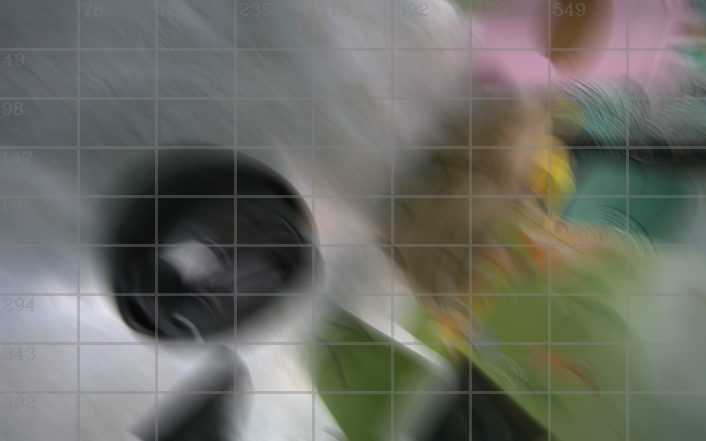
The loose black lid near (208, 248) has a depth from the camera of 9.6 cm.
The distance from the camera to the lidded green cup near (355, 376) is 18.4 cm.
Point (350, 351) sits 19.9 cm from the camera.
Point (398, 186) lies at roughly 24.9 cm from the camera.
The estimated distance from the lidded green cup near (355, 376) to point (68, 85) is 21.0 cm.
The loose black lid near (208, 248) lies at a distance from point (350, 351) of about 14.5 cm.
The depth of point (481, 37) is 27.0 cm.
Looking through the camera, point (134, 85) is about 10.3 cm away.
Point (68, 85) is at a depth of 9.1 cm.
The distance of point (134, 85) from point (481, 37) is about 31.9 cm.
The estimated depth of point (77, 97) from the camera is 9.4 cm.
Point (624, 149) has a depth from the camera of 67.4 cm.
